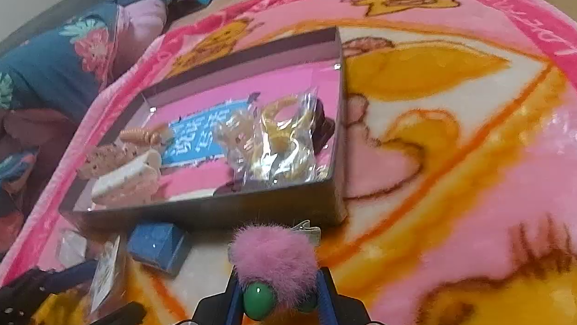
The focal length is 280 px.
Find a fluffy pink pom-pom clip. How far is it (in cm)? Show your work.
Position in the image: (274, 255)
Edges: (235, 267), (317, 267)
Size in the image = 317 − 235 = 82 px
Actual size ≈ 3.3 cm
Distance from the camera = focal length × actual size ÷ size in the image = 280 × 3.3 ÷ 82 = 11.3 cm
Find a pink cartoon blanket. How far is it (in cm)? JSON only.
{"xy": [497, 225], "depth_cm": 12.2}
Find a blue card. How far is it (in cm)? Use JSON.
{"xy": [194, 143], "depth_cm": 27.3}
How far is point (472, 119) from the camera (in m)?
0.17
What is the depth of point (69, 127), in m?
0.54
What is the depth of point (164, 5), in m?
0.93
